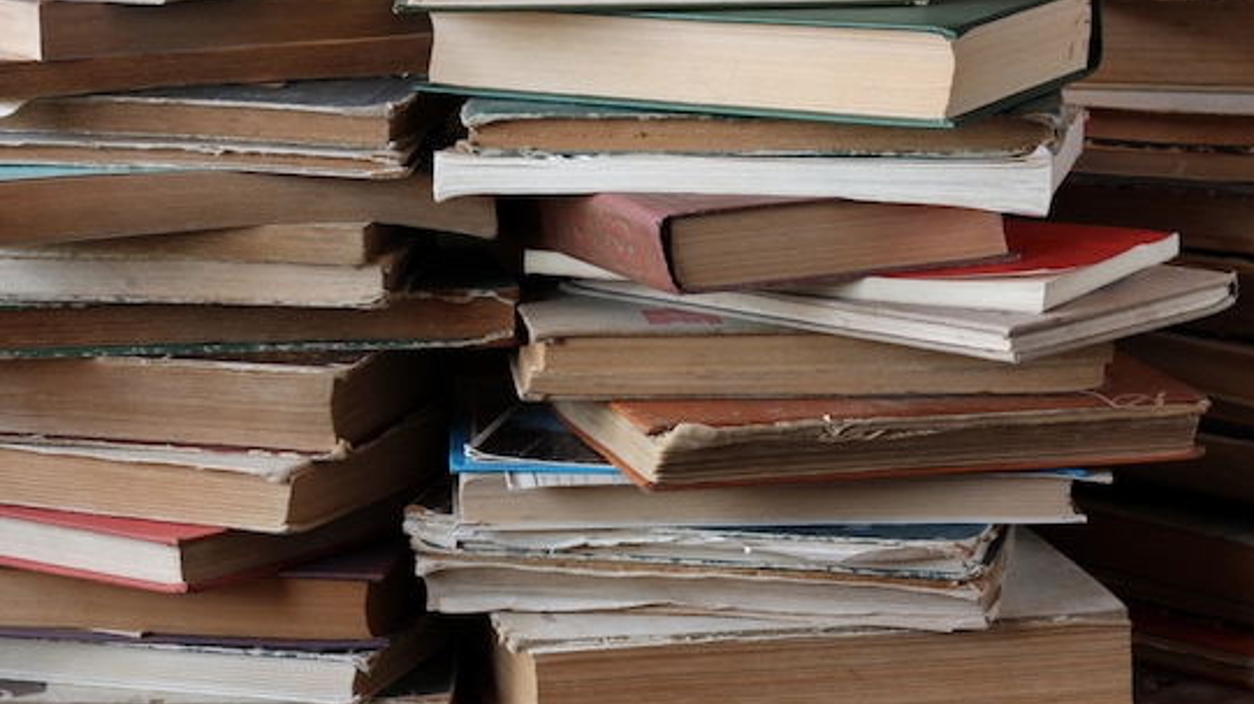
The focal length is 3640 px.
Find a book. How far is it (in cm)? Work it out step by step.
Location: (789, 56)
Opposite edges: (432, 61), (1095, 47)
Span in the image = sqrt((1095 - 432)^2 + (61 - 47)^2) = 663 px
Real span ≈ 22.3 cm
Depth = focal length * real span / span in the image = 3640 * 22.3 / 663 = 122.4 cm
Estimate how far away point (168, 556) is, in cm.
126.6
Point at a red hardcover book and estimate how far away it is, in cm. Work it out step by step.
Location: (893, 431)
Opposite edges: (587, 441), (1199, 418)
Span in the image = sqrt((1199 - 587)^2 + (441 - 418)^2) = 612 px
Real span ≈ 20.7 cm
Depth = focal length * real span / span in the image = 3640 * 20.7 / 612 = 123.1 cm
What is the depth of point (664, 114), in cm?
123.2
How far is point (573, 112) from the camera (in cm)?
123.7
